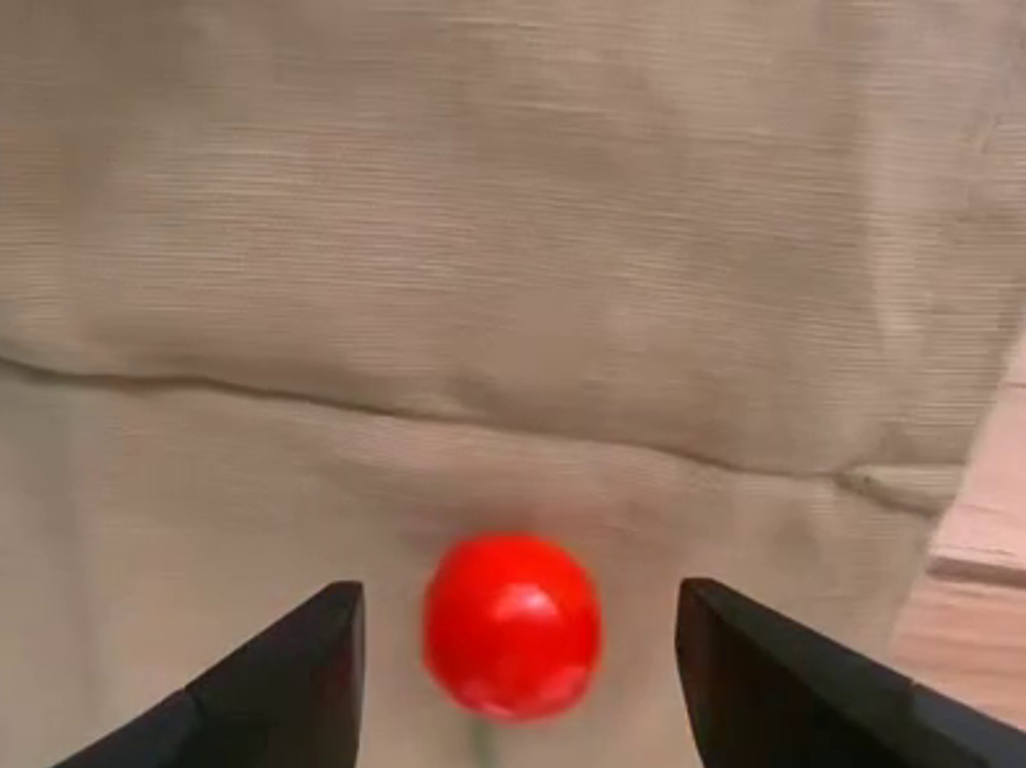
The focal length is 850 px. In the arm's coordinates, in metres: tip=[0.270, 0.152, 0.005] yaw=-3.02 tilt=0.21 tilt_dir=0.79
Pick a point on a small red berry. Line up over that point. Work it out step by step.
Small red berry: at (514, 623)
Spot straight below the gripper: (528, 614)
Gap right in the image ≈ -0.002 m
Gap up in the image ≈ 0.000 m
Image right, in the arm's axes = (cos(yaw), sin(yaw)) = (cos(-3.02), sin(-3.02)) = (-0.993, -0.121)
Image up, in the arm's axes = (-sin(yaw), cos(yaw)) = (0.121, -0.993)
Move = gap right * image right + gap up * image up = -0.002 * (-0.993, -0.121) + 0.000 * (0.121, -0.993) = (0.002, 0.000) m
New position = tip + move = (0.270, 0.152) + (0.002, 0.000) = (0.272, 0.152) m
Distance to move = sqrt(0.002^2 + 0.000^2) = 0.002 m
Lined up to begin with (within 0.02 m)? 0.002 < 0.02, so yes
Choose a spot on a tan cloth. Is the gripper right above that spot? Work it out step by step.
Tan cloth: at (149, 303)
Spot straight below the gripper: (528, 614)
Gap right in the image ≈ -0.052 m
Gap up in the image ≈ 0.035 m
Image right, in the arm's axes = (cos(yaw), sin(yaw)) = (cos(-3.02), sin(-3.02)) = (-0.993, -0.121)
Image up, in the arm's axes = (-sin(yaw), cos(yaw)) = (0.121, -0.993)
Move = gap right * image right + gap up * image up = -0.052 * (-0.993, -0.121) + 0.035 * (0.121, -0.993) = (0.056, -0.028) m
New position = tip + move = (0.270, 0.152) + (0.056, -0.028) = (0.326, 0.124) m
Distance to move = sqrt(0.056^2 + (-0.028)^2) = 0.063 m
Lined up (within 0.02 m)? 0.063 >= 0.02, so no
